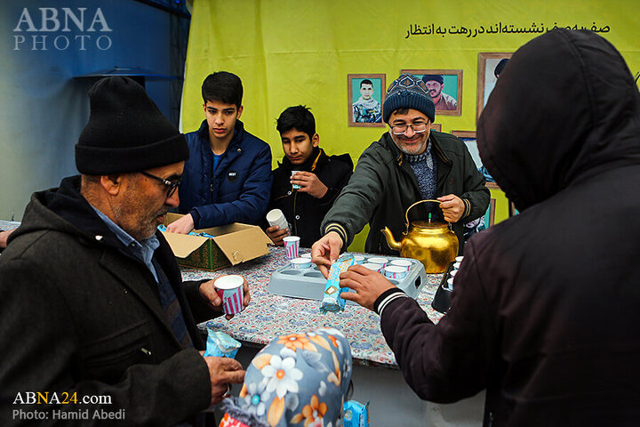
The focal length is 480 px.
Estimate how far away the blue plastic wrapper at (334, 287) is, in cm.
206.2
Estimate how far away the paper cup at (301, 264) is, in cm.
257.6
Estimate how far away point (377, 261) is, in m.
2.561
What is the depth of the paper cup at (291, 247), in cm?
281.1
